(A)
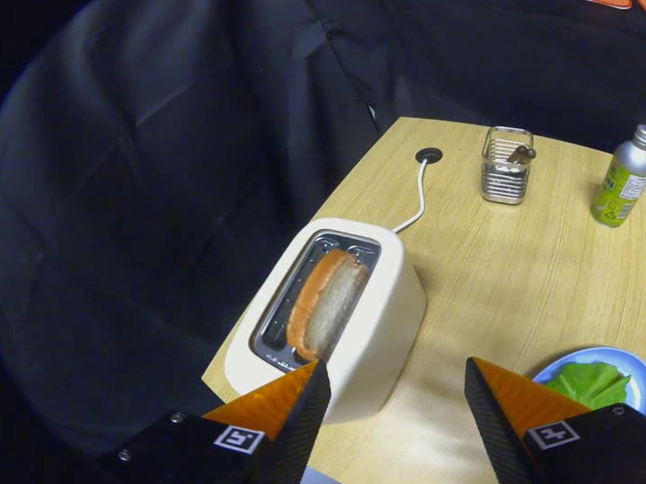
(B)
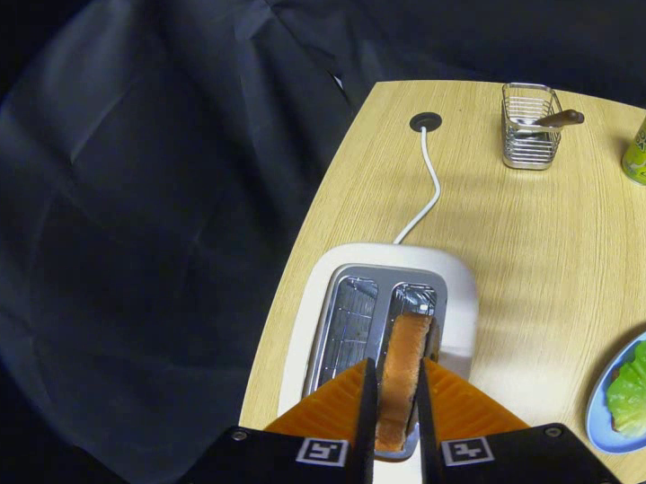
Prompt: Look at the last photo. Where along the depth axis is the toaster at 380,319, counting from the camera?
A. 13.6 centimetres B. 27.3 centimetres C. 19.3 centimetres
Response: C.

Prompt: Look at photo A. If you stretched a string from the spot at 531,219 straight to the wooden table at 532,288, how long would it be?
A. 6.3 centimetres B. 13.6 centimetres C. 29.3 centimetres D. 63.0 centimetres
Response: B.

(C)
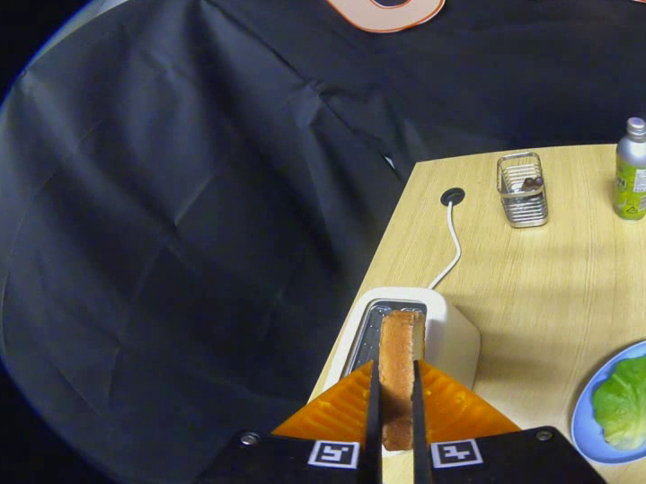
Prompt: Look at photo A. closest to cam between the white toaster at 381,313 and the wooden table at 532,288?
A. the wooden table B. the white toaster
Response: B.

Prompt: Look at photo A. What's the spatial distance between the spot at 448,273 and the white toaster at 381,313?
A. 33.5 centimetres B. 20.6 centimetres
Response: B.

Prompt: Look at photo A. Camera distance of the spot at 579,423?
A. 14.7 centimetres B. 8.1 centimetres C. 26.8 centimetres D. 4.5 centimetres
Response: D.

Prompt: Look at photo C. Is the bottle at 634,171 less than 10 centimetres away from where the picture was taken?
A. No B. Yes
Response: A.

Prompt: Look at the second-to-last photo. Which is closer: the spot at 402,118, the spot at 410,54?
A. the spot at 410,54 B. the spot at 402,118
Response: B.

